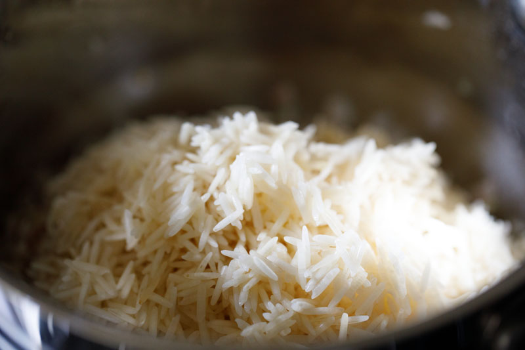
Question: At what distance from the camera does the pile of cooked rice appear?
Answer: 20.4 centimetres

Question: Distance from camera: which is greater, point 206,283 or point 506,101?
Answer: Point 506,101

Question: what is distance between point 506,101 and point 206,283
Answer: 12.9 centimetres

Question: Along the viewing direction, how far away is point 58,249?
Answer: 22.7 centimetres

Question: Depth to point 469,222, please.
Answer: 23.1 centimetres

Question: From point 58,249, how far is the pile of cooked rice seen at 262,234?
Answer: 6.7 centimetres

